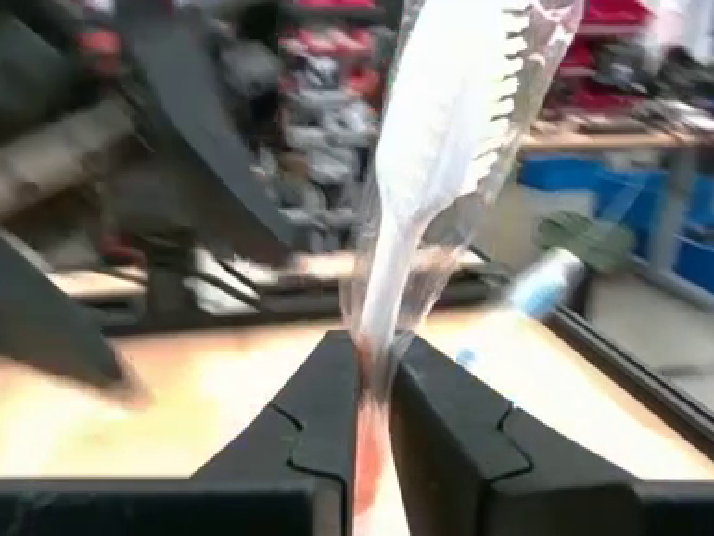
(1) Need depth of the wrapped white toothbrush at pixel (444, 91) from the camera.
A. 0.1 feet B. 0.3 feet C. 0.2 feet
Solution: B
(2) What's the length of the vector from point (629, 318) to the wrapped white toothbrush at pixel (444, 91)?
A. 1.0 feet B. 9.1 feet C. 4.3 feet D. 2.0 feet
Solution: B
(3) Please estimate how far point (622, 301) lies from point (329, 210).
A. 19.6 feet B. 9.6 feet C. 4.7 feet
Solution: C
(4) Estimate the camera's range to point (629, 318).
A. 8.5 feet B. 5.0 feet
Solution: A
(5) In terms of distance to the camera, which is greater: point (329, 210) or point (685, 316)?
A. point (685, 316) B. point (329, 210)
Solution: A
